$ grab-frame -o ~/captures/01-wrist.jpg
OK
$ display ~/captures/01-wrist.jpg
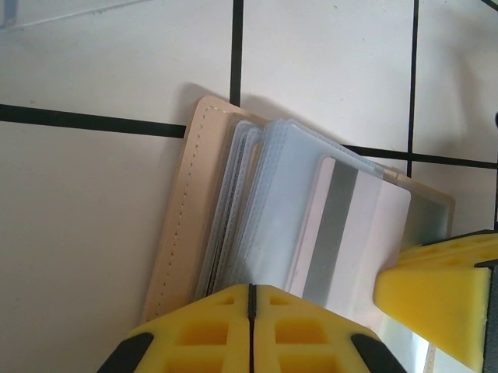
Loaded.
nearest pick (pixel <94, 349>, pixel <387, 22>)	pixel <94, 349>
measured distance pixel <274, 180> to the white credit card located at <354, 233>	4.2 cm
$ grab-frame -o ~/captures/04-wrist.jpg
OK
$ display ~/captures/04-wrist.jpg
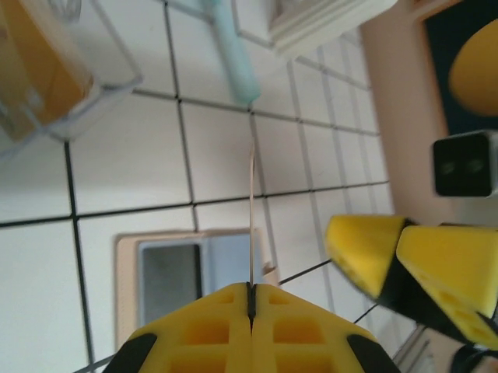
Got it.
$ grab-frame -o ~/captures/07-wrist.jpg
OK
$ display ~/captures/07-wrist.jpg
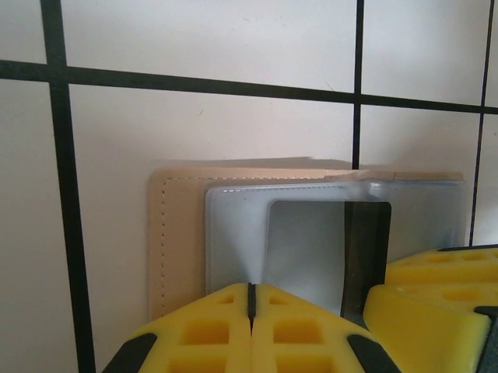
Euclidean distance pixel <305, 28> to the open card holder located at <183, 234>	7.9 cm
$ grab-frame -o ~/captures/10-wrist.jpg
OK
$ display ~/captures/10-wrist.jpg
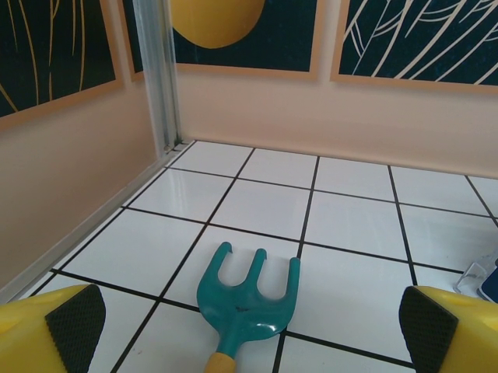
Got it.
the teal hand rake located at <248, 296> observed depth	22.1 cm
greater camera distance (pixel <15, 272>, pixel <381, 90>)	pixel <381, 90>
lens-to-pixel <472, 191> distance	38.4 cm
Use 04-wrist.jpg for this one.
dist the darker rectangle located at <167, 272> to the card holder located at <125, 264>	3.4 cm
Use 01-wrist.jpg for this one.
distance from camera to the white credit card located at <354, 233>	11.5 cm
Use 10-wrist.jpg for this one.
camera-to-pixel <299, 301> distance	24.3 cm
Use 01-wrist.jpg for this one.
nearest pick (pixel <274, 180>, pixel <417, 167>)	pixel <274, 180>
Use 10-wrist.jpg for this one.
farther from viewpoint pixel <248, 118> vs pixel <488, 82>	pixel <248, 118>
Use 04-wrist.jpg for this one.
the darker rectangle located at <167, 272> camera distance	24.3 cm
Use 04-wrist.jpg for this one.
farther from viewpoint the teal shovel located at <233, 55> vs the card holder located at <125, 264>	the teal shovel
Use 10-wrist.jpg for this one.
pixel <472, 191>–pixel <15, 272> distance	53.0 cm
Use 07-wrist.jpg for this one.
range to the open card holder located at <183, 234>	8.8 cm
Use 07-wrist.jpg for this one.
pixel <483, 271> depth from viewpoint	11.0 cm
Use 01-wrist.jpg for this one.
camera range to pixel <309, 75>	11.9 cm
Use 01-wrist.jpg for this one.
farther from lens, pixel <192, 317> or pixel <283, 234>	pixel <283, 234>
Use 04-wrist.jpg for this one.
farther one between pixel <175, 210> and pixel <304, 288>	pixel <304, 288>
